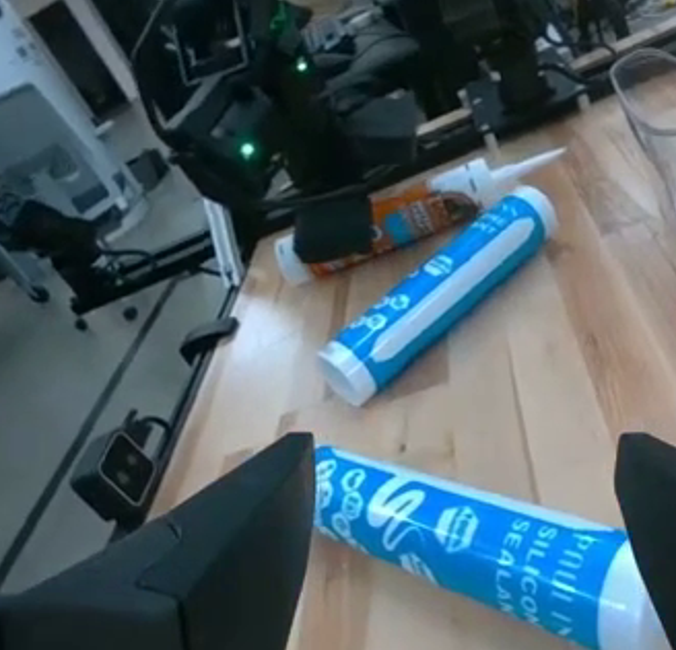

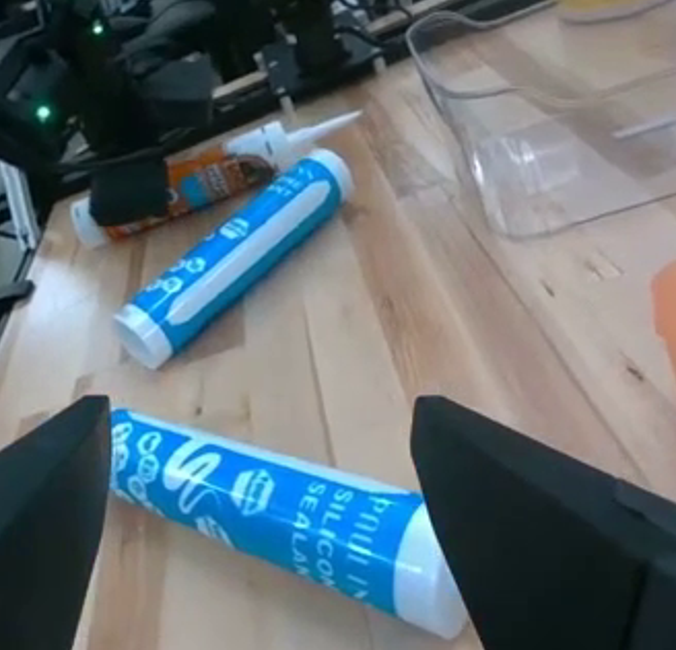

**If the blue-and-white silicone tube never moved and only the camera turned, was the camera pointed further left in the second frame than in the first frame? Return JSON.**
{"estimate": "no"}

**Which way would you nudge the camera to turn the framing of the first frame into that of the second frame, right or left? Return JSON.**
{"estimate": "right"}

